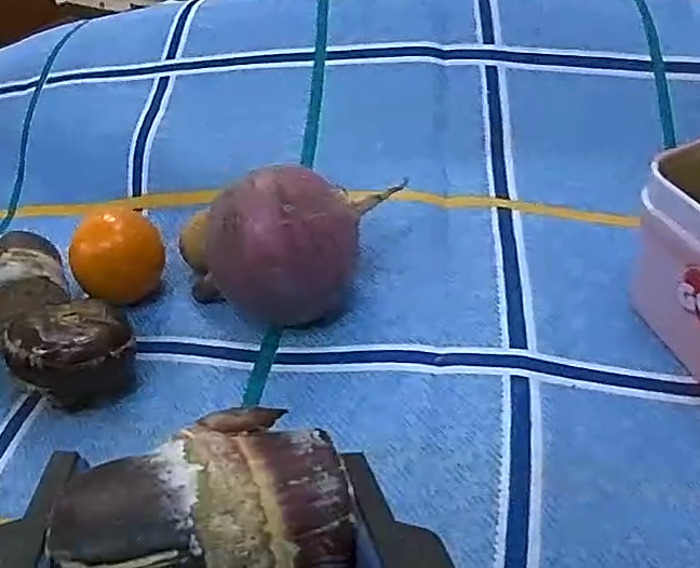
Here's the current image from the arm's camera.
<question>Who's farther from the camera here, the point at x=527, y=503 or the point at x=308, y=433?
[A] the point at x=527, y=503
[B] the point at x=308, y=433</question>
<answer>[A]</answer>
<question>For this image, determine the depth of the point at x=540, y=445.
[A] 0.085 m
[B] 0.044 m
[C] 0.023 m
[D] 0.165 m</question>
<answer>[D]</answer>
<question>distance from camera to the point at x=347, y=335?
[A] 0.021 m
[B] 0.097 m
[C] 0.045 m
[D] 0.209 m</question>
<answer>[D]</answer>
